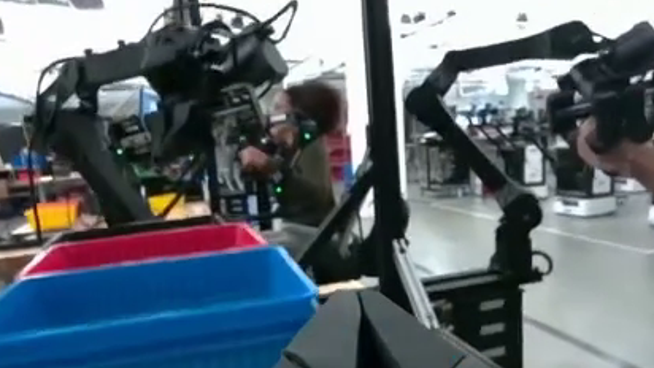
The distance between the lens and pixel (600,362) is 2.42 meters.
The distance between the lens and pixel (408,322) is 0.08 meters.
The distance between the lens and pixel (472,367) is 0.07 meters.
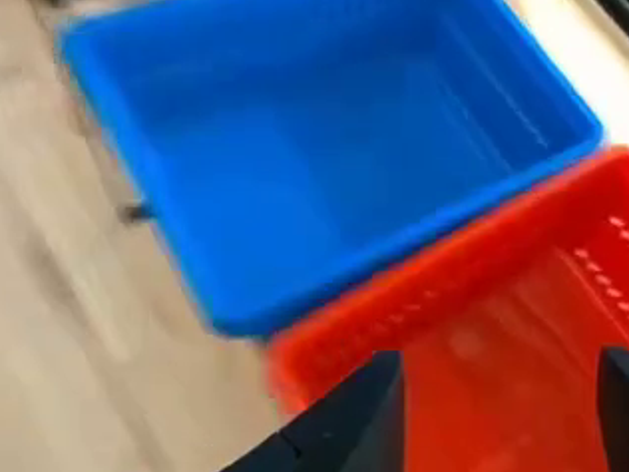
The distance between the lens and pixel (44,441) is 0.37 meters.
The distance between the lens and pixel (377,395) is 0.08 meters.
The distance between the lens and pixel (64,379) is 0.39 meters.
